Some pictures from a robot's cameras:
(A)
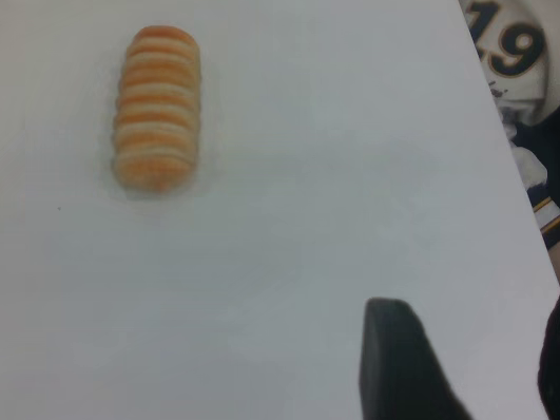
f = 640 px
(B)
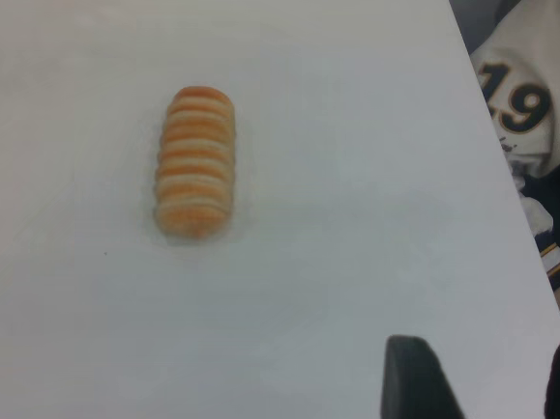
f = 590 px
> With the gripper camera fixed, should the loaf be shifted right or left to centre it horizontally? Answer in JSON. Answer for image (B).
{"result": "right"}
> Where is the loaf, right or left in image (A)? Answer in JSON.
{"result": "left"}
